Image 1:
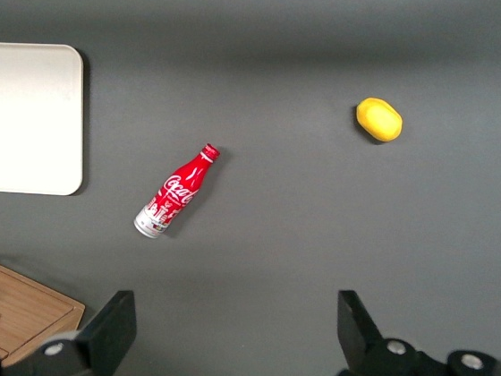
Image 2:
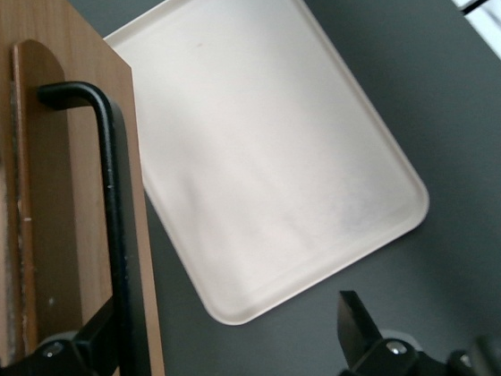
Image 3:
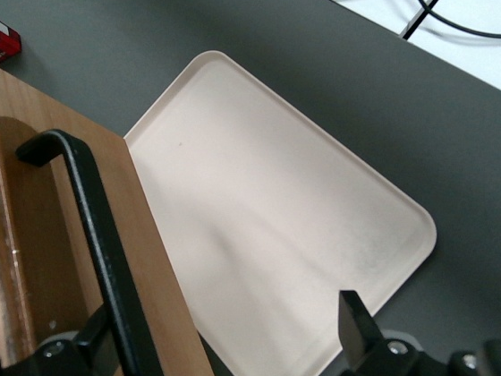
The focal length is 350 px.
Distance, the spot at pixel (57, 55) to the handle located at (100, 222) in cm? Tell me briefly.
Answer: It comes to 55.3 centimetres.
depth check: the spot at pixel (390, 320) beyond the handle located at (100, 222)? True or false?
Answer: true
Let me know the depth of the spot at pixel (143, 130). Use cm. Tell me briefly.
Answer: Depth: 48.9 centimetres.
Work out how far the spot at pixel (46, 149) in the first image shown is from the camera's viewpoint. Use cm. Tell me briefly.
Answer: Roughly 63.8 centimetres.
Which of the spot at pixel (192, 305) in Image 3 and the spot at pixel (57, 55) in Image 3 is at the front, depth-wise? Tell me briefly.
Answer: The spot at pixel (192, 305) in Image 3 is in front.
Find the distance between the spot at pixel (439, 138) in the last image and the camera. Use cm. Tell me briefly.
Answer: It's roughly 38.1 centimetres from the lens.
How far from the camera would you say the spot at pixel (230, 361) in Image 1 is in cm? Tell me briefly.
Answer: The depth is 65.9 centimetres.
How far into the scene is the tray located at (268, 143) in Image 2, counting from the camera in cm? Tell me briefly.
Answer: That's 40.3 centimetres.
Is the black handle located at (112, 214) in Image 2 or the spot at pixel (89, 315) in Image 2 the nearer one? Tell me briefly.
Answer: Going with the black handle located at (112, 214) in Image 2.
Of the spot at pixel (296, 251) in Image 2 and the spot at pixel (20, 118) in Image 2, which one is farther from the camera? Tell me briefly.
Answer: The spot at pixel (296, 251) in Image 2 is further.
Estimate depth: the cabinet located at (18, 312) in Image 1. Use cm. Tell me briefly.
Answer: Somewhere near 57.8 centimetres.
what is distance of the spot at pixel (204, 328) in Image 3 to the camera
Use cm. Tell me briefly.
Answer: 40.9 centimetres from the camera.
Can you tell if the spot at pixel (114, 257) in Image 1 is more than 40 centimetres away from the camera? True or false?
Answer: true
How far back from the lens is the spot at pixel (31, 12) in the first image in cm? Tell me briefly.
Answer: Close to 61.3 centimetres.
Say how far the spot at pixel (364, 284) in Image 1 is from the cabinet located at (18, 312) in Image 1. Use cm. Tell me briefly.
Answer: They're about 59.5 centimetres apart.
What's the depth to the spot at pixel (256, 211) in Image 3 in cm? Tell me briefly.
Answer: Estimated at 42.2 centimetres.
